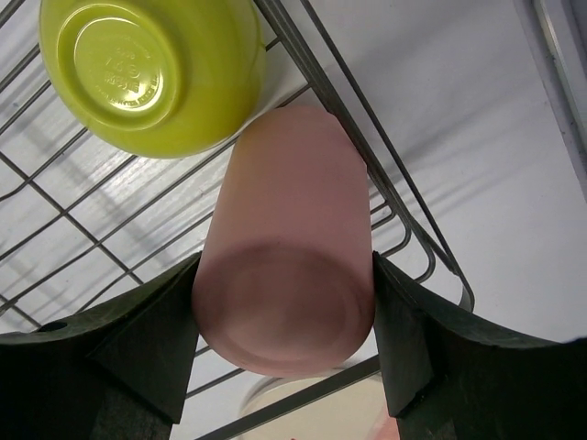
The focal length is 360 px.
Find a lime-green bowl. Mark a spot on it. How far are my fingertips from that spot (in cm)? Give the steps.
Where the fingertips would meet: pixel (287, 263), depth ≈ 14.9 cm
Lime-green bowl: pixel (161, 77), depth ≈ 14.9 cm
Ahead = object depth - fingertip depth = 14.9 - 14.9 = 0.0 cm
Right of the fingertips ≈ -5.3 cm
Down from the fingertips ≈ -7.7 cm
Total distance = sqrt(ahead^2 + right^2 + down^2) = sqrt(0.0^2 + (-5.3)^2 + (-7.7)^2) = 9.3 cm
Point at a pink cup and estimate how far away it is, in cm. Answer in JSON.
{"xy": [284, 302], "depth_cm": 11.6}
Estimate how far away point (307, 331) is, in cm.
12.1
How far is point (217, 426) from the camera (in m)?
0.40
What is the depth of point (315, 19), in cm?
20.7
